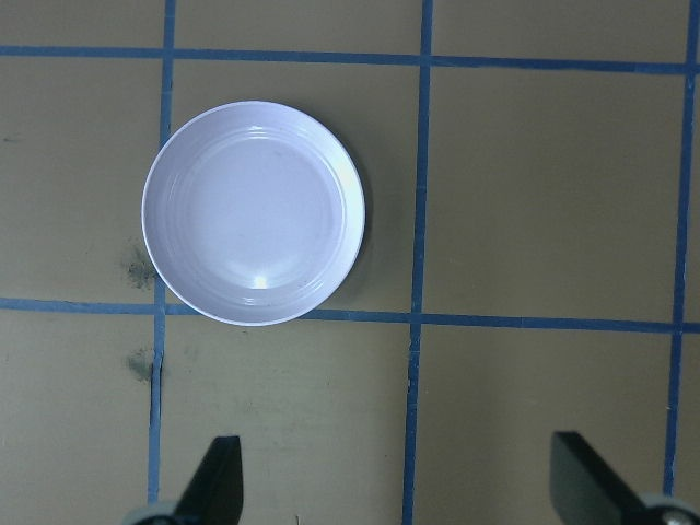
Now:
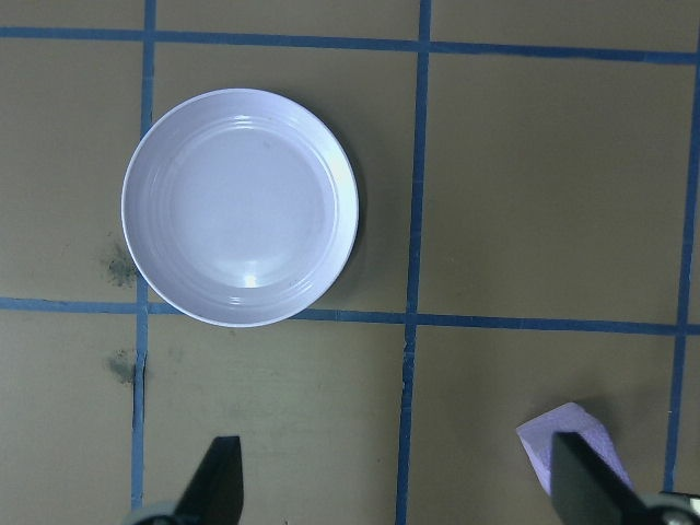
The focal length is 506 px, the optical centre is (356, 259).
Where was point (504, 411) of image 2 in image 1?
[507, 408]
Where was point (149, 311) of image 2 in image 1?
[166, 311]
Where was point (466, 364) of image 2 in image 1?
[469, 362]
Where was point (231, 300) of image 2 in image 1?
[244, 300]
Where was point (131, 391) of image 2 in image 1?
[149, 388]
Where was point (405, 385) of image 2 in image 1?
[410, 382]
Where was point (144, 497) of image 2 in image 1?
[160, 491]
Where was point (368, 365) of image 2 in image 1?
[374, 363]
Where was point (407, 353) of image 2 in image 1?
[412, 352]
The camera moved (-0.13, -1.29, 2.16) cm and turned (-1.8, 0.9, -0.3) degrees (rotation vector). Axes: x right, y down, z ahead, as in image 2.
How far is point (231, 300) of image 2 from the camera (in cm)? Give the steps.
Match in image 1: (244, 300)
Lens distortion: small
Corrected for the turn = (244, 300) rotated by (1.8, -0.9, 0.3) degrees = (236, 284)
Parallax in y = 284 - 300 = -16 px
Pixels from centre = 284 - 259 = 25 px
Depth = (focal length * move down - pixels from centre * move ahead) / parallax = (506 * (-1.29) - 25 * 2.16) / (-16) = (-652.74 - 54) / (-16) = -706.74 / (-16) = 44.2 cm
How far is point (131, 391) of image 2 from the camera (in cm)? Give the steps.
Match in image 1: (149, 388)
Lens distortion: small
Corrected for the turn = (149, 388) rotated by (1.8, -0.9, 0.3) degrees = (141, 371)
Parallax in y = 371 - 391 = -20 px
Pixels from centre = 371 - 259 = 112 px
Depth = (focal length * move down - pixels from centre * move ahead) / parallax = (506 * (-1.29) - 112 * 2.16) / (-20) = (-652.74 - 241.92) / (-20) = -894.66 / (-20) = 44.7 cm
